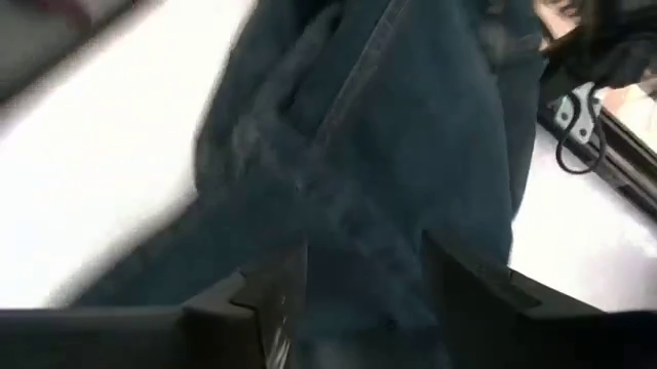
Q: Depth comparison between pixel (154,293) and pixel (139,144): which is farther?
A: pixel (139,144)
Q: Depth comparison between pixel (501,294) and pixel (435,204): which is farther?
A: pixel (435,204)
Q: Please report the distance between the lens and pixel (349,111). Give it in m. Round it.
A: 0.25
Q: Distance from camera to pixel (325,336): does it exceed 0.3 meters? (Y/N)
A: N
